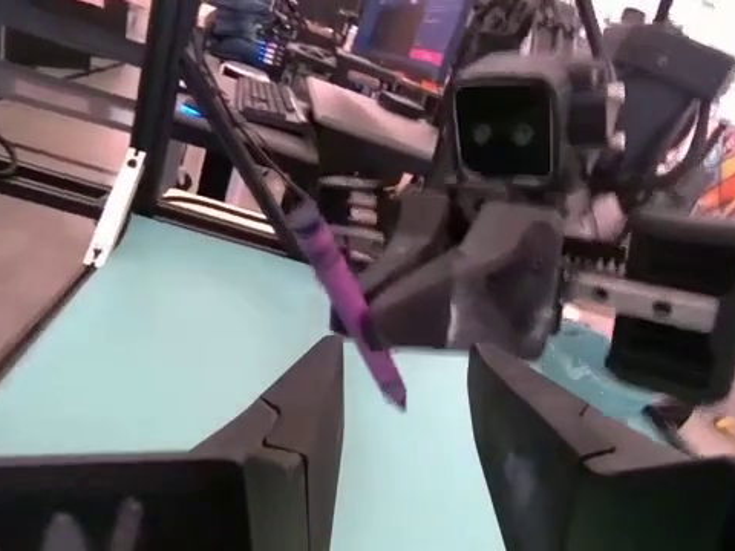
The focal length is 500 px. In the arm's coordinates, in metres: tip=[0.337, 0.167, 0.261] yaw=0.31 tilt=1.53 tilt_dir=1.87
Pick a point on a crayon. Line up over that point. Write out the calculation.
Crayon: at (326, 268)
Going straight down, the gripper lands: below the image
Offset right in the image ≈ -0.023 m
Offset up in the image ≈ 0.031 m
Image right, in the arm's axes = (cos(yaw), sin(yaw)) = (cos(0.31), sin(0.31)) = (0.952, 0.305)
Image up, in the arm's axes = (-sin(yaw), cos(yaw)) = (-0.305, 0.952)
Move = offset right × image right + offset up × image up = -0.023 × (0.952, 0.305) + 0.031 × (-0.305, 0.952) = (-0.031, 0.022) m
New position = tip + move = (0.337, 0.167) + (-0.031, 0.022) = (0.306, 0.189) m
Distance to move = √((-0.031)² + 0.022²) = 0.038 m
Lined up already (within 0.02 m)? 0.038 ≥ 0.02, so no
